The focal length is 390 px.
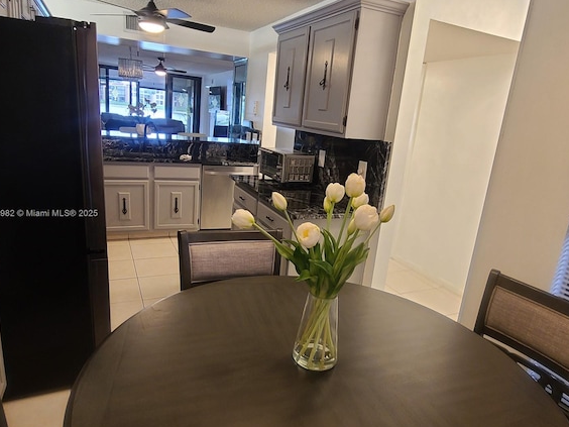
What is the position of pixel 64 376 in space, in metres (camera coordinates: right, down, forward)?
(-1.15, 0.85, 2.04)

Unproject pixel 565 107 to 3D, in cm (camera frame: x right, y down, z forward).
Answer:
(120, -45, 163)

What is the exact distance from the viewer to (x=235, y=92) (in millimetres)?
6370

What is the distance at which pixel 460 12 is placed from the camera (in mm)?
2514

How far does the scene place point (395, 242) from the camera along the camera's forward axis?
4.36 meters

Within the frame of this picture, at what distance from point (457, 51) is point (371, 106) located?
50.0 inches

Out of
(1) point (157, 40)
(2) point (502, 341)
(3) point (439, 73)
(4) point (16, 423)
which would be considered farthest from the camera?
(1) point (157, 40)

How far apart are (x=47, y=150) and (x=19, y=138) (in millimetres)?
114

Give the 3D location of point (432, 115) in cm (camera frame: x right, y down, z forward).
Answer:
(147, -97, 383)

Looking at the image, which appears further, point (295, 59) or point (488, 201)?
point (295, 59)

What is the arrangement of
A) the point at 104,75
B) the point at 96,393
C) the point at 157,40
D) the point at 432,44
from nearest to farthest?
the point at 96,393, the point at 432,44, the point at 157,40, the point at 104,75

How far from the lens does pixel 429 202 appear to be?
3901 millimetres

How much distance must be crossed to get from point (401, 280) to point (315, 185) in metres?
1.29

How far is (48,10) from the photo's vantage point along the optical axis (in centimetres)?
413

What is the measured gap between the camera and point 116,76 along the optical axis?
33.4ft

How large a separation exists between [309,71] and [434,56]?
133cm

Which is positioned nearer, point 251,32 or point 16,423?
point 16,423

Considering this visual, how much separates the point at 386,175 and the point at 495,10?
131cm

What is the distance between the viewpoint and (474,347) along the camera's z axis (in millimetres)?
1236

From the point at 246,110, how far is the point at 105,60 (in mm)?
5642

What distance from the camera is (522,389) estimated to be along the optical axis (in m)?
1.06

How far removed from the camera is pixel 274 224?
2771 millimetres

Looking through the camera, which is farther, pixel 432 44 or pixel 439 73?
pixel 439 73
